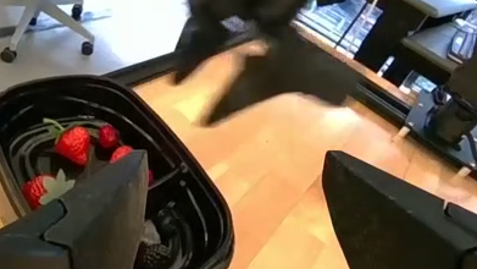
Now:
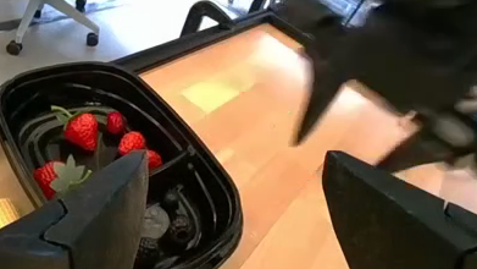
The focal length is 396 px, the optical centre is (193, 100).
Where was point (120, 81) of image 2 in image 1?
[113, 94]
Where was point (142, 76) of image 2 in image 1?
[135, 90]
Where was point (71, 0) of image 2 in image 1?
[67, 9]
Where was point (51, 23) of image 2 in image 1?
[47, 31]
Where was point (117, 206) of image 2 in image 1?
on the gripper
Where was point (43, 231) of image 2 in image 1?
on the gripper
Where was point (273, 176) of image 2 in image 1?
[266, 193]
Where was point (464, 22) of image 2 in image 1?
moved
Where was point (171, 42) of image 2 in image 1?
[166, 55]
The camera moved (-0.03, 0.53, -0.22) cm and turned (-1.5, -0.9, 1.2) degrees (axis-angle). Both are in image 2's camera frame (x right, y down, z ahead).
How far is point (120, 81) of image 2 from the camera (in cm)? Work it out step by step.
In image 1: (113, 94)
Lens distortion: small
Corrected for the turn = (113, 94) rotated by (1.5, 0.9, -1.2) degrees = (119, 85)
Parallax in y = 85 - 81 = 4 px, too small to triangulate
Estimated depth: about 40.5 cm
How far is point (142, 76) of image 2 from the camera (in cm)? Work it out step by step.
In image 1: (135, 90)
Lens distortion: small
Corrected for the turn = (135, 90) rotated by (1.5, 0.9, -1.2) degrees = (141, 81)
Parallax in y = 81 - 76 = 5 px, too small to triangulate
Estimated depth: about 50.7 cm
